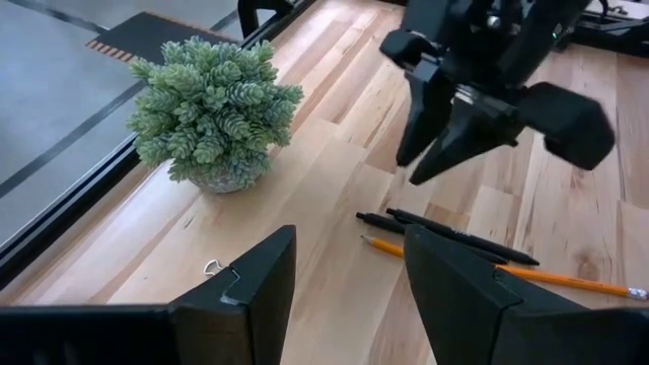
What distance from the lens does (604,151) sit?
21.6 cm

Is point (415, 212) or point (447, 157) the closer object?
point (447, 157)

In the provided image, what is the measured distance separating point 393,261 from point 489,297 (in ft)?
0.83

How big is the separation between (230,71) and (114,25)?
2613 mm

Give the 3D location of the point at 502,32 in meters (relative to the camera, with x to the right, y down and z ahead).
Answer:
(0.113, -0.098, 0.209)

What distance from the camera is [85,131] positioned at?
1.67 m

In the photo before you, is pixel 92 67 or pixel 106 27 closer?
pixel 92 67

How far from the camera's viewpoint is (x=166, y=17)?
2.29 metres

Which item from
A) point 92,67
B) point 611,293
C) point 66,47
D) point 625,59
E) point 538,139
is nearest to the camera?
point 611,293

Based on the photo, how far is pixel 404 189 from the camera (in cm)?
35.5

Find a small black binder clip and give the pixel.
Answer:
(218, 268)

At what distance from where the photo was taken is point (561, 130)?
202 millimetres

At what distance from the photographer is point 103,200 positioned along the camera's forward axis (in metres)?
0.35

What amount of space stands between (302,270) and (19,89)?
242.8cm

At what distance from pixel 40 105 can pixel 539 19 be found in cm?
235.9

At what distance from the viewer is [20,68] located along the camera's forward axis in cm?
198.6

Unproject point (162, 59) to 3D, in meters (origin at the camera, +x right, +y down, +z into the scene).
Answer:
(-0.997, -0.766, 1.983)

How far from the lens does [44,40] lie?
2164 millimetres
